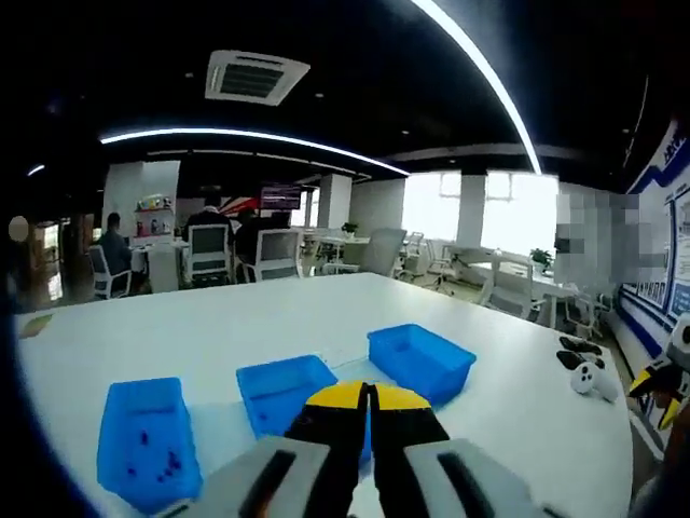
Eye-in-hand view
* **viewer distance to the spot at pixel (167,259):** 201.6 cm
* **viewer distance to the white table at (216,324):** 47.6 cm
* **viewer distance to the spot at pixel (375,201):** 534.3 cm
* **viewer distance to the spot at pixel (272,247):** 201.4 cm
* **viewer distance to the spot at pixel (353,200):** 566.7 cm
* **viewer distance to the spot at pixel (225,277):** 220.7 cm
